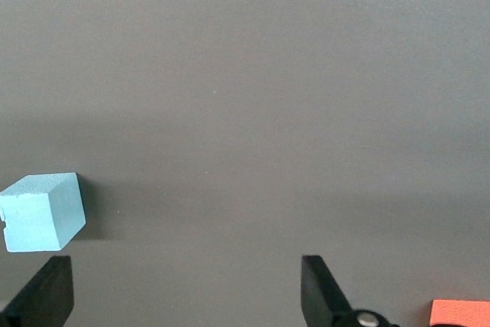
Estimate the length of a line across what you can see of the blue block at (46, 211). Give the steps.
True span ≈ 7.9 cm
Edges: (3, 221), (82, 204)
Span in the image = √((82 − 3)² + (221 − 204)²) = 81 px
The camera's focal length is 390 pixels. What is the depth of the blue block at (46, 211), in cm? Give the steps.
Distance = focal length × true span ÷ span in the image = 390 × 7.9 ÷ 81 = 38.0 cm
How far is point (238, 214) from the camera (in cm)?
42.3
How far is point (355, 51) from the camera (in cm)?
36.8
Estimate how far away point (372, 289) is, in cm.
42.4
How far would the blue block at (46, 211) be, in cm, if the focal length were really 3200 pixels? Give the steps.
Distance = focal length × true span ÷ span in the image = 3200 × 7.9 ÷ 81 = 312.1 cm
